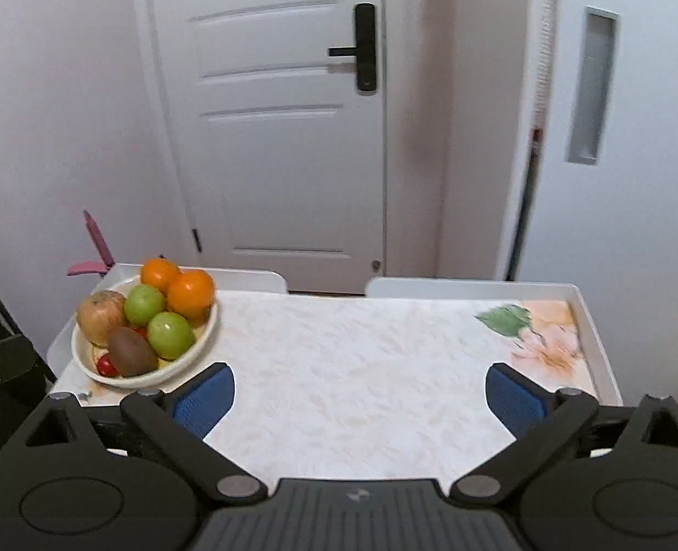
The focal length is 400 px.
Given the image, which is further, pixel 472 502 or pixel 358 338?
pixel 358 338

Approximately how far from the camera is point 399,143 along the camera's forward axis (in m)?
1.27

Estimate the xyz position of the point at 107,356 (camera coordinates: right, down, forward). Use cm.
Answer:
(-27.2, 9.4, 41.7)

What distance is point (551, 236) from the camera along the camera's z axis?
1.685ft

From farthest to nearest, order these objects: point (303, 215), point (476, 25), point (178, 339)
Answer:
point (303, 215) → point (476, 25) → point (178, 339)

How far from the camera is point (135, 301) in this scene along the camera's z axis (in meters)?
0.44

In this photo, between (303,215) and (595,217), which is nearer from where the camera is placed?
(595,217)

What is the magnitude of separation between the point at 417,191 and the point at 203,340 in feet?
3.53

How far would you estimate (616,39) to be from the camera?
33.6 centimetres

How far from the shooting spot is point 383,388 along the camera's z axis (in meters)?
0.42

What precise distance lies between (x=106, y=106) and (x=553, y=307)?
4.198 ft

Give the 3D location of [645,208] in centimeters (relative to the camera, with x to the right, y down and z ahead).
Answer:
(43.7, -9.6, 45.9)

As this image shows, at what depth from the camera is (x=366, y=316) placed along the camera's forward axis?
50.3 centimetres

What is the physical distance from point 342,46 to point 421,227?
0.69 metres

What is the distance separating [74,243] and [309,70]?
87.4 cm

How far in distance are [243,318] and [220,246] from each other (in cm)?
119.5

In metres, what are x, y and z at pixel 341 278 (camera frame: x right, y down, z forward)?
(0.011, 0.010, 1.654)

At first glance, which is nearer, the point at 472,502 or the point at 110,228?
the point at 472,502

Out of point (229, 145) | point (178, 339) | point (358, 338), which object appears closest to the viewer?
point (178, 339)

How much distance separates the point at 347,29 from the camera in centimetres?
106.3

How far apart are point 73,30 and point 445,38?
42.73 inches

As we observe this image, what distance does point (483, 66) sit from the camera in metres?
0.61

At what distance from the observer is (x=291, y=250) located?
1602mm
